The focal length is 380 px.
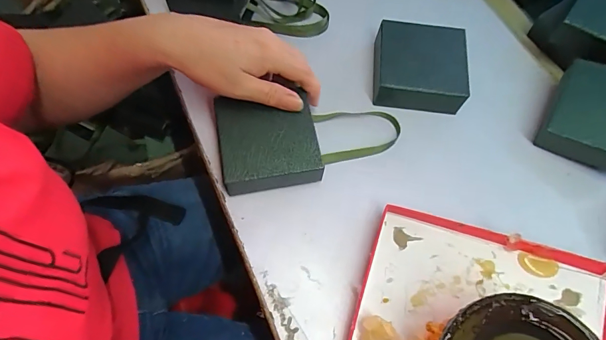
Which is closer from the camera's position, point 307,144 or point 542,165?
point 307,144

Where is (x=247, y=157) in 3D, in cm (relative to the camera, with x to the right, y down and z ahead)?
(-4.9, -1.1, 33.7)

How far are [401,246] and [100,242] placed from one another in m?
0.30

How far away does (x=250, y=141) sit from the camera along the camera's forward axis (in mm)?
345

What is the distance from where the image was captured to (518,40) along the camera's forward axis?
1.539 feet

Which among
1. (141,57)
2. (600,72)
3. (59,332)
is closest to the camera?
(59,332)

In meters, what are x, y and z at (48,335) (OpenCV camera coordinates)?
(-0.157, 0.102, 0.234)

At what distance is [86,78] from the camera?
337 millimetres

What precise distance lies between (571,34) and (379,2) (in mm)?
359

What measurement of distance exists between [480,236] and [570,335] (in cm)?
10.3

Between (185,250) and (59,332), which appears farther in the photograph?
(185,250)

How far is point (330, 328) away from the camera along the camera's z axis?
32.0 centimetres

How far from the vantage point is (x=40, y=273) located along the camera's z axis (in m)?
0.24

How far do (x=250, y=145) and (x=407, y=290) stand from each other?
0.19 meters

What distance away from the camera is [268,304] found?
1.068 feet

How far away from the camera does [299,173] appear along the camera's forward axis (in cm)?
33.8

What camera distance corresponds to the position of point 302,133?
35.2 cm

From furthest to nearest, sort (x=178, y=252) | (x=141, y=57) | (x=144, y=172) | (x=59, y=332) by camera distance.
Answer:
(x=144, y=172), (x=178, y=252), (x=141, y=57), (x=59, y=332)

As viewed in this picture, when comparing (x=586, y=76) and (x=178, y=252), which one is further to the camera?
(x=178, y=252)

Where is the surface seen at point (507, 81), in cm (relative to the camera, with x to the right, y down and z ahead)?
(22.8, -9.9, 42.4)

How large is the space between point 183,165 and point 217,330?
301mm

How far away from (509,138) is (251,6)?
0.31 metres

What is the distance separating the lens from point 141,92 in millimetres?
626
